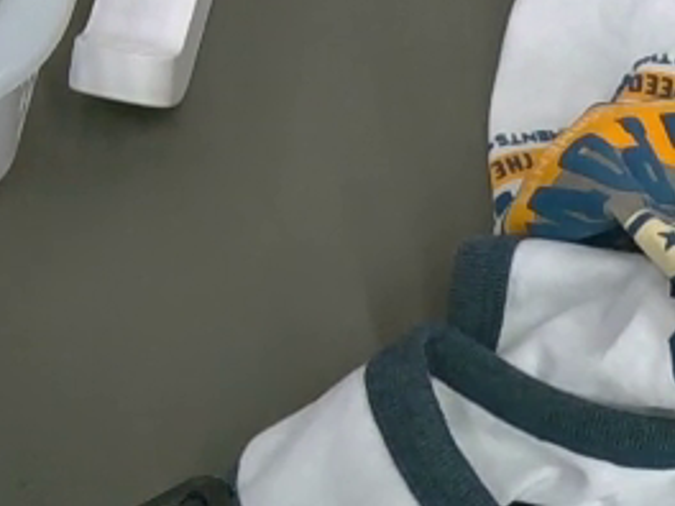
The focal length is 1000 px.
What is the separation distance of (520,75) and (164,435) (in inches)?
6.55

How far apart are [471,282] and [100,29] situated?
0.458ft

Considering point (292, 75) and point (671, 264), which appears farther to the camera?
point (292, 75)

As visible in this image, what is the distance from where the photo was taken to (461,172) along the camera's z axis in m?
0.335

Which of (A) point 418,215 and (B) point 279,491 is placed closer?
(B) point 279,491

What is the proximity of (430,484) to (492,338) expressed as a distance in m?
0.056

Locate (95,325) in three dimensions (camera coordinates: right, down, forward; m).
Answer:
(-0.069, 0.022, 0.305)

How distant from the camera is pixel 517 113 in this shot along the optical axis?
1.115ft

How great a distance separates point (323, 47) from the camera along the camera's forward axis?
35.3cm

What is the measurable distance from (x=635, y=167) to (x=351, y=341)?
0.100 metres

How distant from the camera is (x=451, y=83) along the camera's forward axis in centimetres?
35.0

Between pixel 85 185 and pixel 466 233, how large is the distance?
0.117 metres

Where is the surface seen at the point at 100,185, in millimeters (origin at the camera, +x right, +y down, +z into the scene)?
(-70, -20, 325)

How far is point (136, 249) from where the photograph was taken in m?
0.316

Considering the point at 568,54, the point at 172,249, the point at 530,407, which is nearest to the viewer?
the point at 530,407

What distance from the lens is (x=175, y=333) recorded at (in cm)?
30.5

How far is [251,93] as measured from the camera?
34.3 cm

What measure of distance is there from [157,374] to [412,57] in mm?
140

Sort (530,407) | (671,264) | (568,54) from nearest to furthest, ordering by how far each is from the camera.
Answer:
1. (671,264)
2. (530,407)
3. (568,54)

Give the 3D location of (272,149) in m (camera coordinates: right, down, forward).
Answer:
(-0.020, -0.032, 0.334)

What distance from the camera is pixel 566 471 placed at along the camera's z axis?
0.821 feet

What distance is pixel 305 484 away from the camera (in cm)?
24.0
